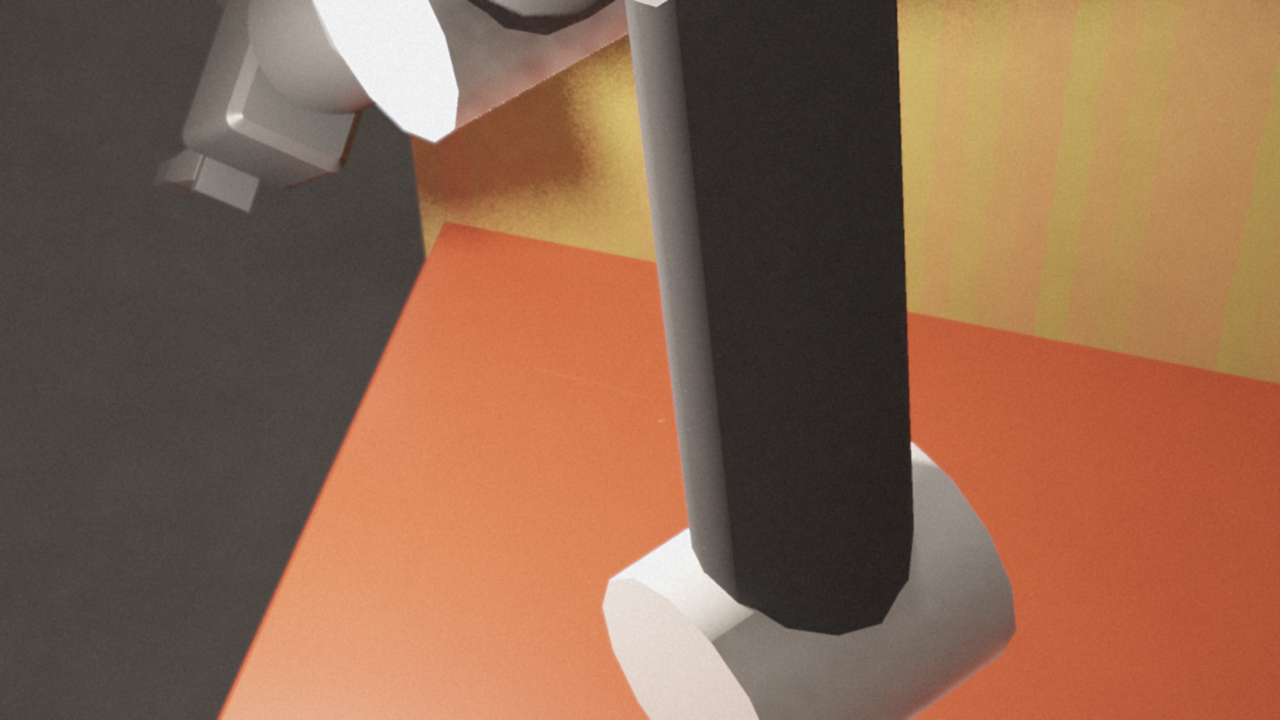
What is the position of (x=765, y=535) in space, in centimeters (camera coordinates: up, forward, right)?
(-4.9, 75.5, 3.5)

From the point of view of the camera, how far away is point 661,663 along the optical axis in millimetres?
817

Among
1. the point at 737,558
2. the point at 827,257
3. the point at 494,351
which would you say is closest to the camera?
the point at 827,257

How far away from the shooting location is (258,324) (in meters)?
2.06

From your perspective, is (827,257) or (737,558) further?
(737,558)

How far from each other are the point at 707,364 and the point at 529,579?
0.36 m

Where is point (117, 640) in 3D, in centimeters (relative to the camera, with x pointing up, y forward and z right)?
(-19.4, 187.3, -36.2)

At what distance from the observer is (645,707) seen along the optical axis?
84.9 cm

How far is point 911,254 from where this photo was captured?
1.12 meters

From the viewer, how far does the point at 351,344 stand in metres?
2.04

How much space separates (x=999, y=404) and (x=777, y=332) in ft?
1.41

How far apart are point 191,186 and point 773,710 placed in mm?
345

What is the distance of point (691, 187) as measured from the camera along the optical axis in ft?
2.20

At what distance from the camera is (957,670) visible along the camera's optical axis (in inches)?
32.10

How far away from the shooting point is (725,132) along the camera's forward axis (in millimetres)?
651

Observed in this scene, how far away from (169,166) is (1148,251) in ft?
1.26

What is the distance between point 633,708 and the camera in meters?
1.02

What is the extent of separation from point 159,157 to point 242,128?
50.11 inches

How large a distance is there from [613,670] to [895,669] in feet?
0.83

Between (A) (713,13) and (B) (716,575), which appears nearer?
(A) (713,13)

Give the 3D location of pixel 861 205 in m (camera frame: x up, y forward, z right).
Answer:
(0.039, 0.675, 0.055)

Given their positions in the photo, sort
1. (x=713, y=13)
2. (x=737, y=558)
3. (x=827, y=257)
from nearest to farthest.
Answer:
(x=713, y=13), (x=827, y=257), (x=737, y=558)

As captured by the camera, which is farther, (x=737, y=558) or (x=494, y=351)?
(x=494, y=351)
